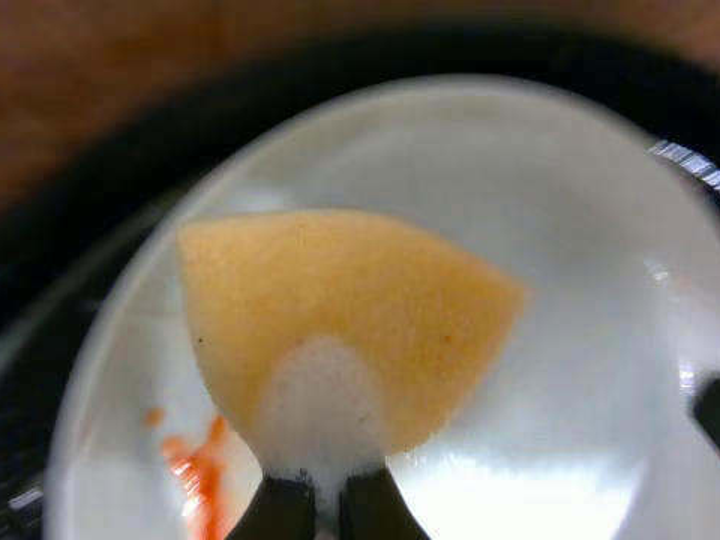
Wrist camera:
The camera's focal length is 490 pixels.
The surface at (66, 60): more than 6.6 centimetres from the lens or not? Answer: Yep
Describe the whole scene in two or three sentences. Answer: A yellow-orange sponge-like piece is held by the gripper over a round white plate with a red-orange smear on it. The plate sits on something dark, with a blurry brown surface visible behind it.
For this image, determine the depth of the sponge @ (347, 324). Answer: 9.1 centimetres
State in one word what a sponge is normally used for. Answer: Cleaning
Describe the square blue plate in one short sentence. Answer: The plate is not square and blue; it is round and white.
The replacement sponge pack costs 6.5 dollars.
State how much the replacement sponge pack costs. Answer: 6.5 dollars
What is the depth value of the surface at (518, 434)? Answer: 15.2 centimetres
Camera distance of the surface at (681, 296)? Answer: 16.4 centimetres
